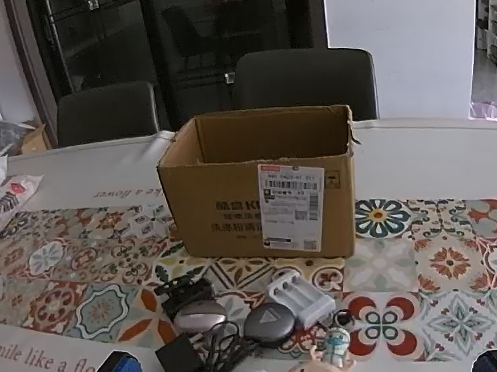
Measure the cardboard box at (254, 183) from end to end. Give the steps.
True span ≈ 23.0 cm
Edges: (161, 185), (353, 181)
Span in the image = √((353 − 161)² + (185 − 181)²) = 192 px
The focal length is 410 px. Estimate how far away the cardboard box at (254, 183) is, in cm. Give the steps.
Distance = focal length × true span / span in the image = 410 × 23.0 / 192 = 49.1 cm
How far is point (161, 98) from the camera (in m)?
1.860
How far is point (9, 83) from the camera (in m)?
1.703
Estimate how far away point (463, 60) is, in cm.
149.6
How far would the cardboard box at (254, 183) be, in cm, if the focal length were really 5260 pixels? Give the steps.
Distance = focal length × true span / span in the image = 5260 × 23.0 / 192 = 630.1 cm
